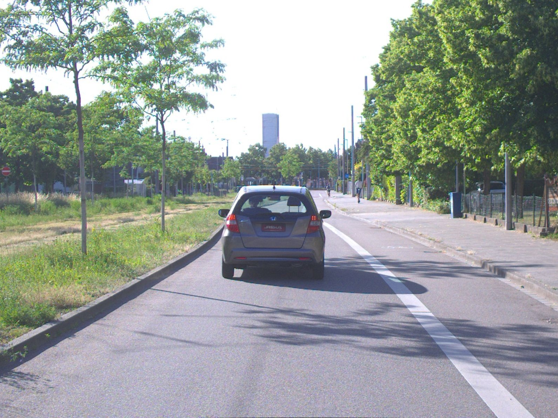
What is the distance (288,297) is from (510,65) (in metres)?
14.0

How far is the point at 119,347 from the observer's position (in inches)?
450

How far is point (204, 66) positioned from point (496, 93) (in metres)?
7.57

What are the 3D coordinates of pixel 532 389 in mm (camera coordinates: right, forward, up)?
(2006, 9425, -1417)

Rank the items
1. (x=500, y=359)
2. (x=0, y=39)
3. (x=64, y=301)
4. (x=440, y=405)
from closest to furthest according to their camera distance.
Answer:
(x=440, y=405) → (x=500, y=359) → (x=64, y=301) → (x=0, y=39)

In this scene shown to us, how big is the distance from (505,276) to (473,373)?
10723 millimetres

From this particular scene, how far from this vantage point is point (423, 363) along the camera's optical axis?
10.7 metres

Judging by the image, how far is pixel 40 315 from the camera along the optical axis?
12.1 metres

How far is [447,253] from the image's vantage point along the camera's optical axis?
27.5 meters

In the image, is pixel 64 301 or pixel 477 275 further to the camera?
pixel 477 275

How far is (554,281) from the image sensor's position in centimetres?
1824

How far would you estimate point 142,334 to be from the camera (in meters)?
12.4

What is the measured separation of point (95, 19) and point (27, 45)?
127 centimetres

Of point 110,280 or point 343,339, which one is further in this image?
point 110,280

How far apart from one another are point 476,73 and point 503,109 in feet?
3.77

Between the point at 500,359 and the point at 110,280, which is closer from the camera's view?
the point at 500,359

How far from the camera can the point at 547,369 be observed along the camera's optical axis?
1050 cm

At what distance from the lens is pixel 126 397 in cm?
883

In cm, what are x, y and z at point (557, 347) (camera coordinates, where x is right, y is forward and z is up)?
(280, 1198, -138)

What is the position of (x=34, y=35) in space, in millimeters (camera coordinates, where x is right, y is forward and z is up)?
(-3781, 18484, 2659)

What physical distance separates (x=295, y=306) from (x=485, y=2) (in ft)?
52.3

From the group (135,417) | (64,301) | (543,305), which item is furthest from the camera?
(543,305)

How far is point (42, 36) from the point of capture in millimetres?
18595
